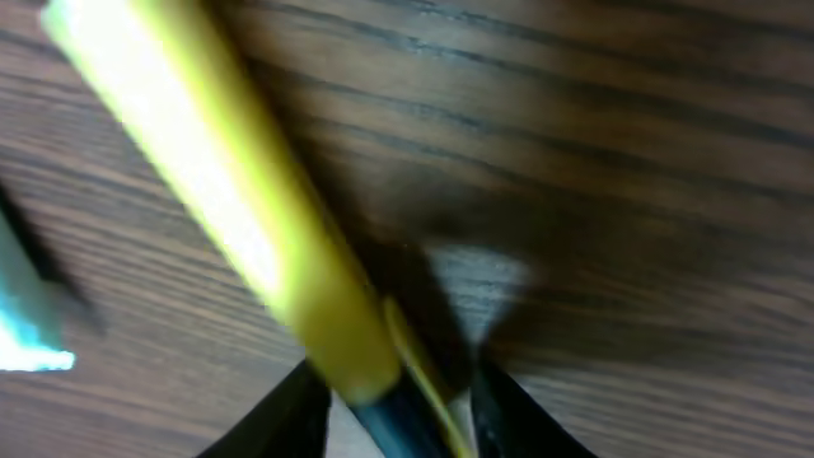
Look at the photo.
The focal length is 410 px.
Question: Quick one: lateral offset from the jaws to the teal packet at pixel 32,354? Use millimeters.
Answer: Roughly 104mm to the left for the teal packet at pixel 32,354.

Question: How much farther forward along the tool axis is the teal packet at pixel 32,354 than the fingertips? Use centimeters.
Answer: Looks like 1.7cm.

